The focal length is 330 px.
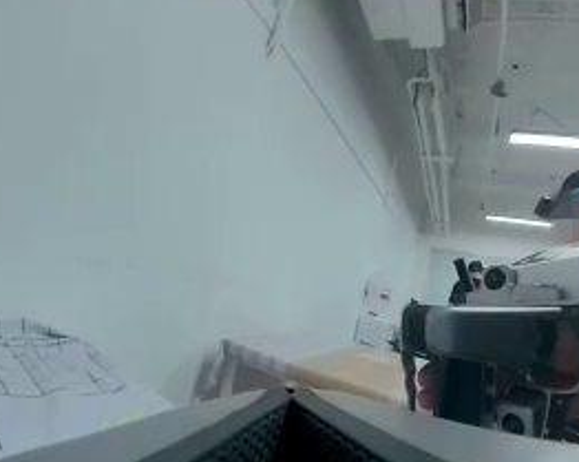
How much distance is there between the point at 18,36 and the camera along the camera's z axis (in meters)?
0.58

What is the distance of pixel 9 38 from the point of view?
0.57 m

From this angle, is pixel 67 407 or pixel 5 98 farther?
pixel 5 98

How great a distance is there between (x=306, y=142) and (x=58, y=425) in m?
1.71

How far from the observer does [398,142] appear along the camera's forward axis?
3744mm

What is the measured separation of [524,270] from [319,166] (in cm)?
186.0

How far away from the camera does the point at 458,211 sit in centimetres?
566.8

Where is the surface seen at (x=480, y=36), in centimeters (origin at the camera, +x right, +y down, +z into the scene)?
(172.5, -173.7, 249.0)

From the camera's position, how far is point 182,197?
113.4 centimetres

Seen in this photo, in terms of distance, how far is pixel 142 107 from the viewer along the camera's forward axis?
36.77 inches

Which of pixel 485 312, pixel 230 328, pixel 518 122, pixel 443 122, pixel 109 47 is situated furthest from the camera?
pixel 518 122

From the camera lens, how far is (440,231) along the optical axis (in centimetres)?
570.6

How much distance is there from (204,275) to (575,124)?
4342mm

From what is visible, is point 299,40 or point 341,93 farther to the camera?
point 341,93

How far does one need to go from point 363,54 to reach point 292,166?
1440 millimetres

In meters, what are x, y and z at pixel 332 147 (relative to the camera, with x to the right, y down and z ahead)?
(0.288, -0.561, 2.165)

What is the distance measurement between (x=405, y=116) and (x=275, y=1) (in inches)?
101.38

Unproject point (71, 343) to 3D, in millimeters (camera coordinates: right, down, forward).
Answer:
(-556, 293, 741)

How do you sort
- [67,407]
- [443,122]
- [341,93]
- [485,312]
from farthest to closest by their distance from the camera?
1. [443,122]
2. [341,93]
3. [67,407]
4. [485,312]

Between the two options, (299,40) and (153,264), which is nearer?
(153,264)

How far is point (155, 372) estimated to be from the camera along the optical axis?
111.4cm

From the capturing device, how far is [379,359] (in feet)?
5.16

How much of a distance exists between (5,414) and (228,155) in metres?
1.12
